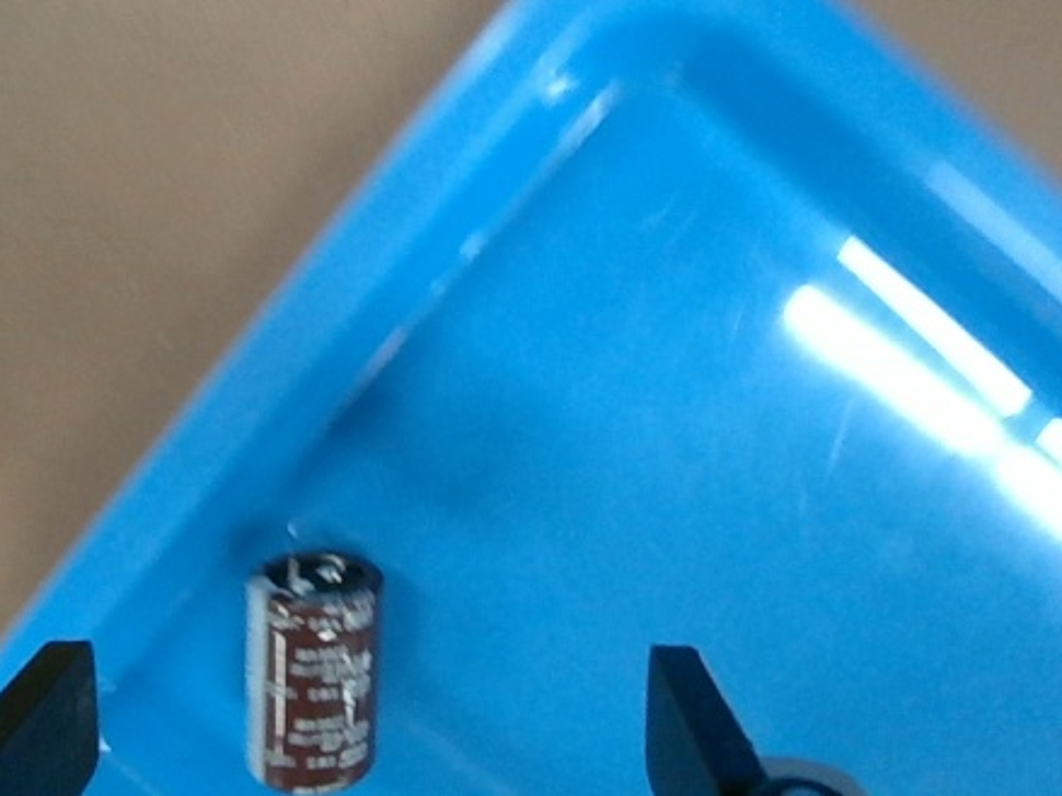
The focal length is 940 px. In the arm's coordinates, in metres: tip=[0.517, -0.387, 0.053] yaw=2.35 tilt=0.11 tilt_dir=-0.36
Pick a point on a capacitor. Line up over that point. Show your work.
Capacitor: pixel (315, 676)
Spot straight below the gripper: (411, 574)
Gap right in the image ~ -0.018 m
Gap up in the image ~ -0.013 m
Image right, in the arm's axes = (cos(yaw), sin(yaw)) = (cos(2.35), sin(2.35)) = (-0.703, 0.711)
Image up, in the arm's axes = (-sin(yaw), cos(yaw)) = (-0.711, -0.703)
Move = gap right * image right + gap up * image up = -0.018 * (-0.703, 0.711) + (-0.013) * (-0.711, -0.703) = (0.022, -0.004) m
Target = tip + move = (0.517, -0.387) + (0.022, -0.004) = (0.539, -0.391) m
Distance to move = sqrt(0.022**2 + (-0.004)**2) = 0.022 m
Lined up already (within 0.02 m)? 0.022 >= 0.02, so no
